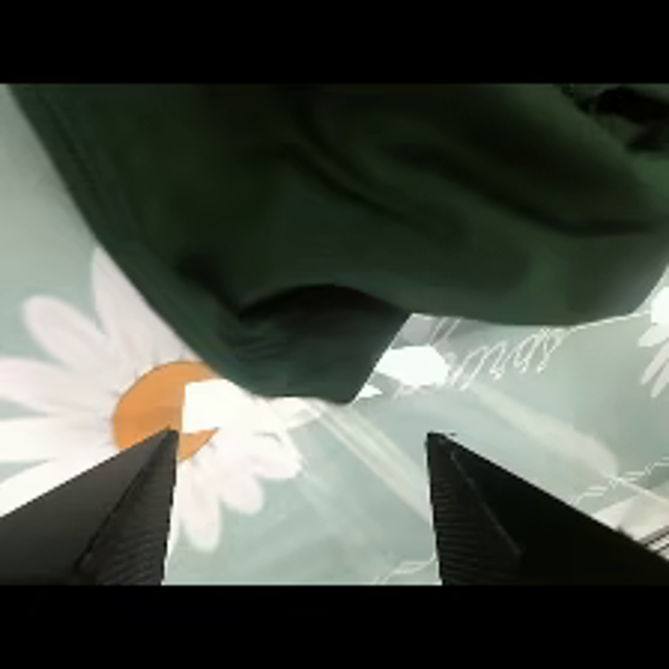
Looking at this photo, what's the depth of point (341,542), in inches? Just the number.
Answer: 11.9
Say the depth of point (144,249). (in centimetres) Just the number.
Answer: 19.8
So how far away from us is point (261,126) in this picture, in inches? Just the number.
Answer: 8.0
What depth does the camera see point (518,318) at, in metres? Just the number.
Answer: 0.299
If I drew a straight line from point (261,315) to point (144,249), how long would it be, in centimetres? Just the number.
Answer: 4.6
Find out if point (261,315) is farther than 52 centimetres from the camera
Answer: no
